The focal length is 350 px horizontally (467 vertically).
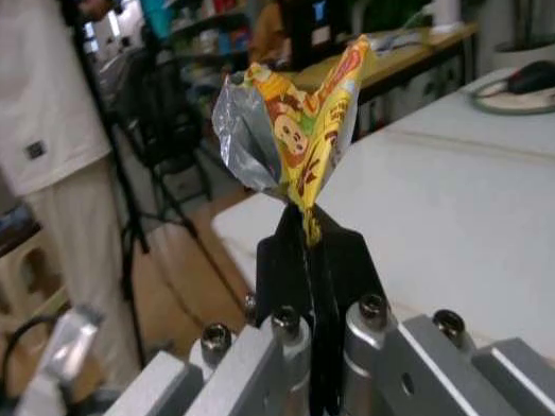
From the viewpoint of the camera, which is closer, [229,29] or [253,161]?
[253,161]

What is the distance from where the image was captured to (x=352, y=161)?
679 mm

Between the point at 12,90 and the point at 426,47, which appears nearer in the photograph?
the point at 12,90

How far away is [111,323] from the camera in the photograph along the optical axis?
113.9cm

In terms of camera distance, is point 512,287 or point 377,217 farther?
point 377,217

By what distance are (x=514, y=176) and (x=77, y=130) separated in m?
1.052

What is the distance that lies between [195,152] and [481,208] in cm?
299.3

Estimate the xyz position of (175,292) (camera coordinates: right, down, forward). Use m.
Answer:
(-0.589, 0.363, 1.945)

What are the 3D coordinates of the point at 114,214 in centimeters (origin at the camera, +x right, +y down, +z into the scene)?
(-53.9, 1.7, 110.7)

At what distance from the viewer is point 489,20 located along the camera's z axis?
242.8 centimetres

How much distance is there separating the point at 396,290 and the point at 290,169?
293 millimetres

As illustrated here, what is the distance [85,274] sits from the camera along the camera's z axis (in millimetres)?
1072

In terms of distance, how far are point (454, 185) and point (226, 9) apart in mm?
2656

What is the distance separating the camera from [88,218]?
1038 millimetres

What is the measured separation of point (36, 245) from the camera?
200.9 cm

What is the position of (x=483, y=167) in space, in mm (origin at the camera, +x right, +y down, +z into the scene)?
(316, -47, 539)

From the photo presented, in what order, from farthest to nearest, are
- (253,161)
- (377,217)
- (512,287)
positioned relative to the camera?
(377,217) > (512,287) > (253,161)

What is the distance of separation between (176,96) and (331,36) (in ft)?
7.153

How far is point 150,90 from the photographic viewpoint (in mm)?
3496

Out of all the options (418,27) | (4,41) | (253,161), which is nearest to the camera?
(253,161)

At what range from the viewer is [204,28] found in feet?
10.760

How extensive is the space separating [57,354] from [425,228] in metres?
0.420

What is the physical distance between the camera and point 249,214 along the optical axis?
0.619 metres
